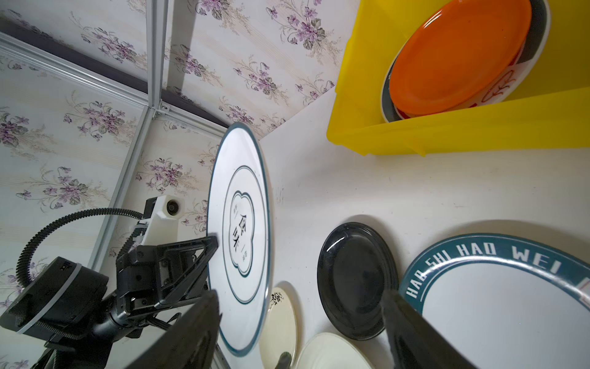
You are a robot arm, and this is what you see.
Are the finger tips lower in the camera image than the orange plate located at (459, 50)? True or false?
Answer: True.
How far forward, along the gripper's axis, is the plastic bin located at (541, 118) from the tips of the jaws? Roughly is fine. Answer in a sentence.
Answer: The gripper's remaining advance to be level with the plastic bin located at (541, 118) is 8 cm.
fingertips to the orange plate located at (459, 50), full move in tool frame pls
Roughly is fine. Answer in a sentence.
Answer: In the gripper's own frame, the offset from the fingertips to the orange plate located at (459, 50) is 21 cm to the right, 11 cm up and 24 cm forward.
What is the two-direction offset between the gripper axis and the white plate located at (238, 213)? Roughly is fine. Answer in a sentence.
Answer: The in-plane displacement from the gripper axis to the white plate located at (238, 213) amounts to 6 cm to the left and 3 cm down.
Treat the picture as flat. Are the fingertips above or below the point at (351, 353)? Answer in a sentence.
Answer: In the picture, the fingertips are above the point at (351, 353).
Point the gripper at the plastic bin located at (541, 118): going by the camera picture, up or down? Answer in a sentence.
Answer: In the camera picture, the jaws need to travel toward the plastic bin located at (541, 118) by going up.
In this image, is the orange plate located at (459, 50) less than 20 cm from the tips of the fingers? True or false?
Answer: False.
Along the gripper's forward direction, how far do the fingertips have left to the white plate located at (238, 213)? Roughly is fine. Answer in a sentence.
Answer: Measured along the approach axis, the fingertips are short of the white plate located at (238, 213) by 10 cm.
